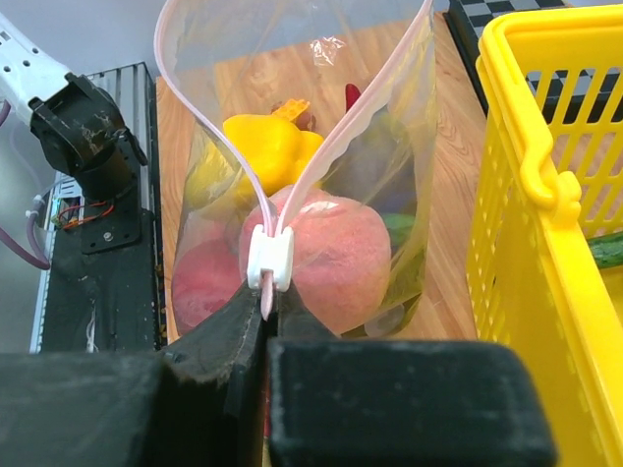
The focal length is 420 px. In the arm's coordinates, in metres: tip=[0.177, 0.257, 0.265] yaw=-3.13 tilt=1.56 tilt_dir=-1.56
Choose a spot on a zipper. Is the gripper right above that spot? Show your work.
Zipper: pixel (271, 259)
Spot straight below the gripper: (310, 444)
Gap right in the picture ≈ 0.006 m (measured parallel to the ground, though from here the point appears left of the landing spot)
Gap up in the picture ≈ -0.019 m (measured parallel to the ground, though from here the point appears above the landing spot)
Picture right, in the arm's axes = (cos(yaw), sin(yaw)) = (cos(-3.13), sin(-3.13)) = (-1.000, -0.012)
Picture up, in the arm's axes = (-sin(yaw), cos(yaw)) = (0.012, -1.000)
Move = gap right · picture right + gap up · picture up = 0.006 · (-1.000, -0.012) + (-0.019) · (0.012, -1.000) = (-0.006, 0.019) m
New position = tip + move = (0.177, 0.257) + (-0.006, 0.019) = (0.171, 0.276) m
Distance to move = √((-0.006)² + 0.019²) = 0.01992 m
Lined up (within 0.02 m)? 0.01992 < 0.02, so yes
